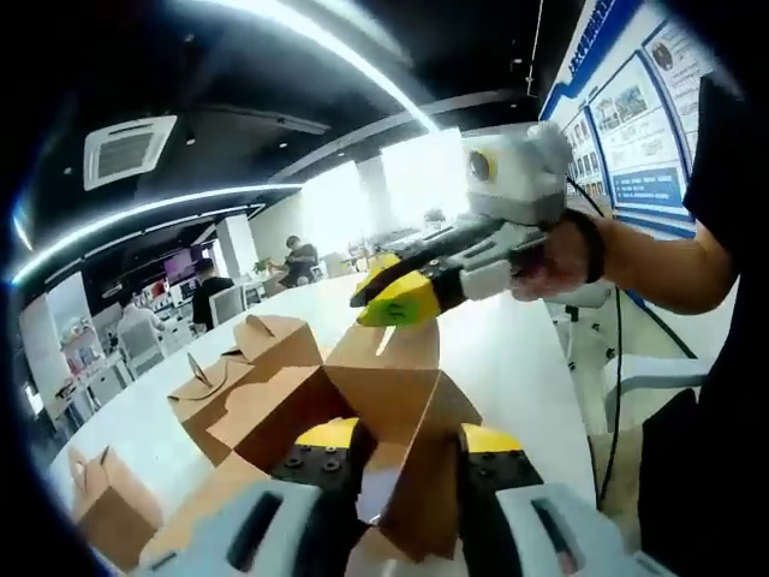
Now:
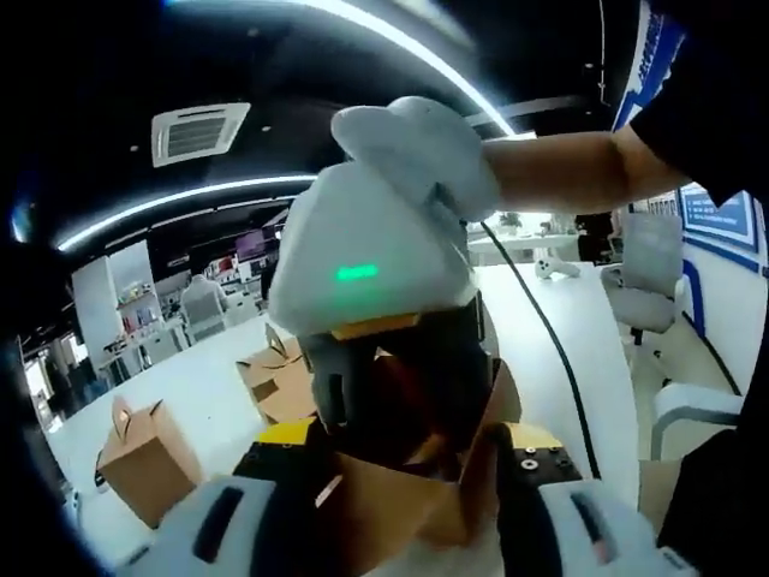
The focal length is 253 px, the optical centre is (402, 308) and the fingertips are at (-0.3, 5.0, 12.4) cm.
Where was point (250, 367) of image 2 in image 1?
[179, 401]
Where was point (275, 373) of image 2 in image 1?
[203, 404]
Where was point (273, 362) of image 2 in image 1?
[199, 393]
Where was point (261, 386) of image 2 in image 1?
[191, 419]
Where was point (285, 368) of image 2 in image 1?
[211, 397]
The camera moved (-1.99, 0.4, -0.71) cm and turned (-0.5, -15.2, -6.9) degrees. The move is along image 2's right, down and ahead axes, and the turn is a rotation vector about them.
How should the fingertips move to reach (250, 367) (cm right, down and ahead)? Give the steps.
Same point in image 1: (179, 401)
Lens distortion: too large to triangulate
Depth ≈ 21.7 cm
Right of the camera ≈ -15.4 cm
Down from the camera ≈ 5.9 cm
Offset = (right, down, depth) - fingertips = (-15.4, 5.9, 21.7) - (-0.3, 5.0, 12.4) = (-15.1, 0.9, 9.3) cm
Between the fingers? no
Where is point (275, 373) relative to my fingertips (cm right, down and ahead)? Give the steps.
Same point in image 1: (203, 404)
Lens distortion: too large to triangulate
Depth ≈ 20.0 cm
Right of the camera ≈ -11.3 cm
Down from the camera ≈ 5.8 cm
Offset = (right, down, depth) - fingertips = (-11.3, 5.8, 20.0) - (-0.3, 5.0, 12.4) = (-11.0, 0.8, 7.6) cm
Between the fingers? no
